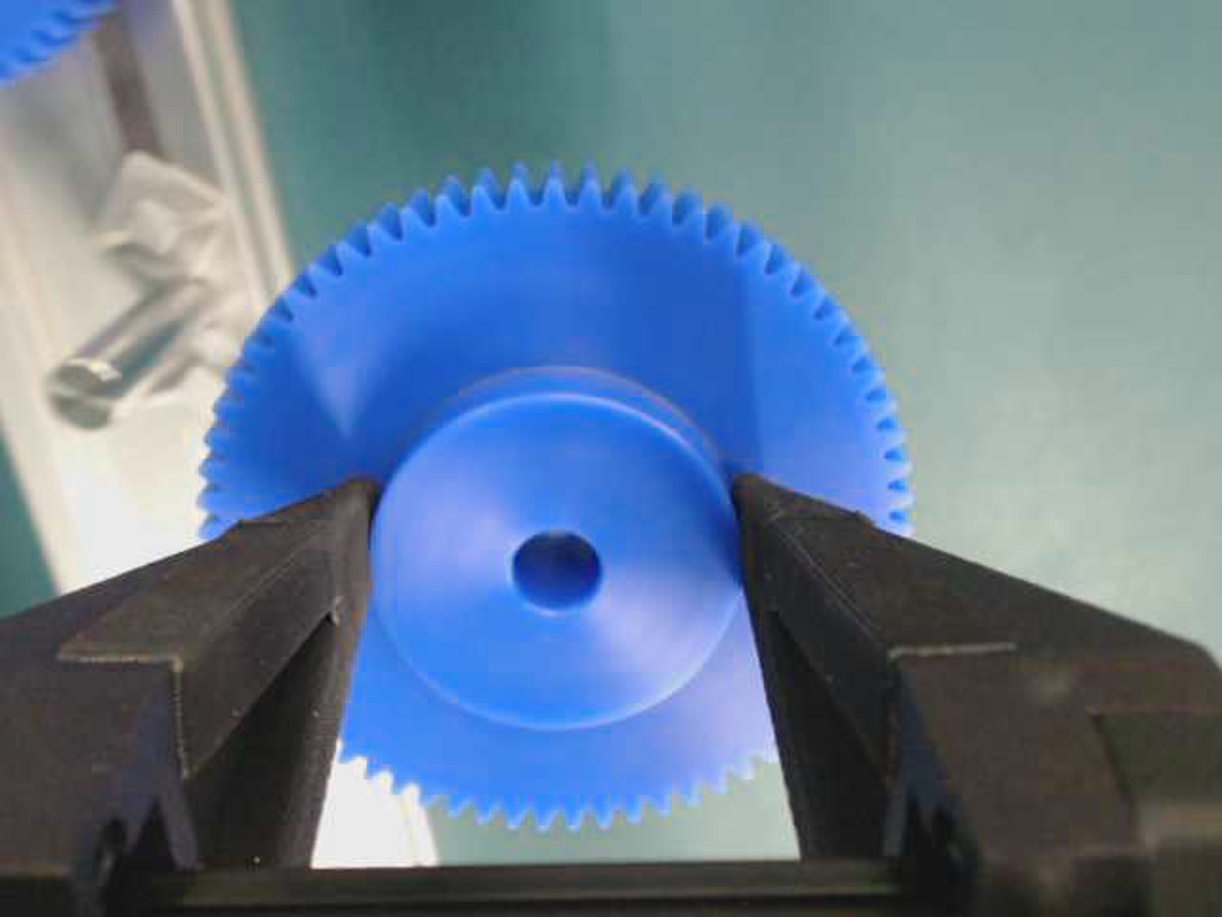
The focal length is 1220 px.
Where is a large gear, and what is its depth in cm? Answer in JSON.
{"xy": [554, 362], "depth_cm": 15.9}
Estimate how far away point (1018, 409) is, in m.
0.28
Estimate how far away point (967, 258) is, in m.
0.27
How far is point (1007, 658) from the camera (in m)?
0.10
